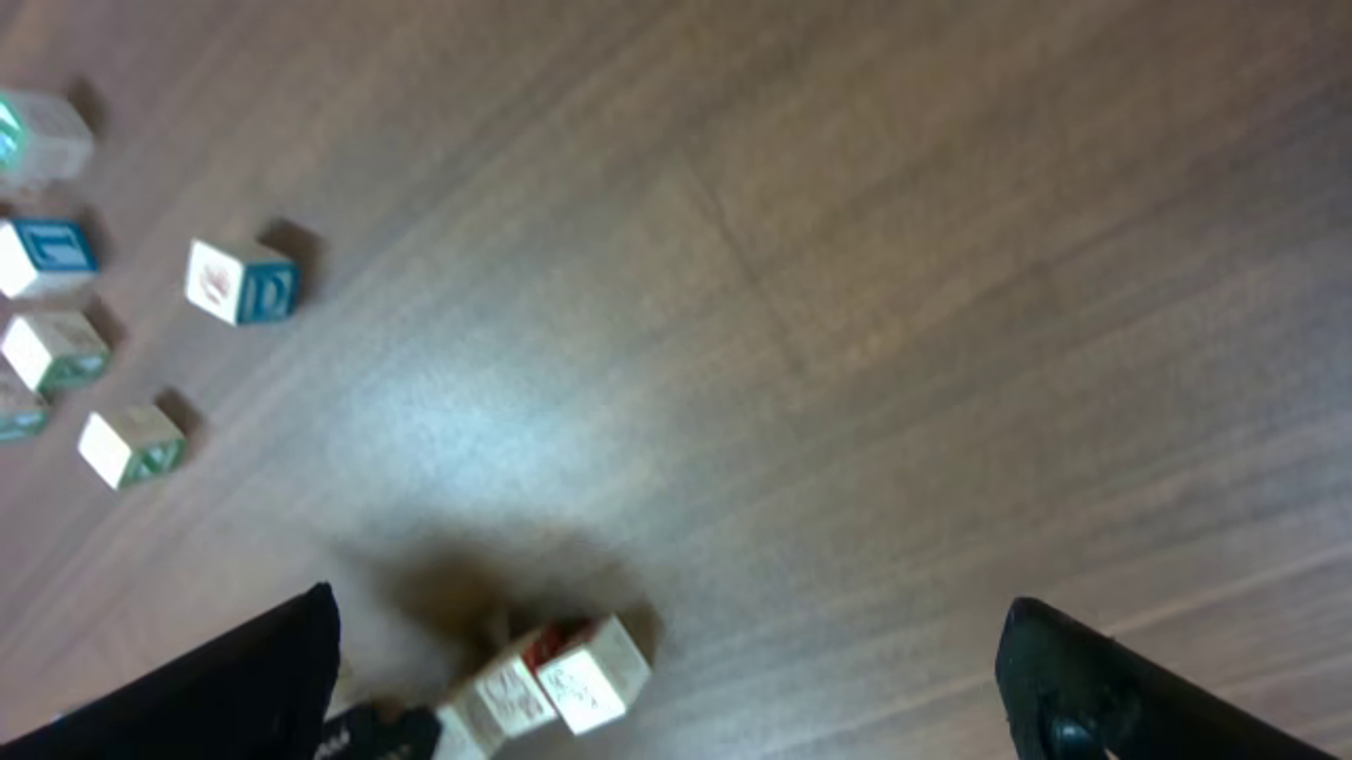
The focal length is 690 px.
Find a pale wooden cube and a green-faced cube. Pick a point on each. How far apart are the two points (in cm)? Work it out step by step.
Pale wooden cube: pixel (241, 275), depth ≈ 30.1 cm
Green-faced cube: pixel (134, 442), depth ≈ 35.0 cm
Offset in the image plane ≈ 11.7 cm
Depth offset = 35.0 − 30.1 = 4.9 cm
Straight-line distance = √(offset in the image plane² + depth offset²) = √(11.7² + 4.9²) = 12.7 cm
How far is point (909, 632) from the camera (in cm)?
25.8
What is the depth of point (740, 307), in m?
0.259
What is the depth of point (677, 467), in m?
0.278
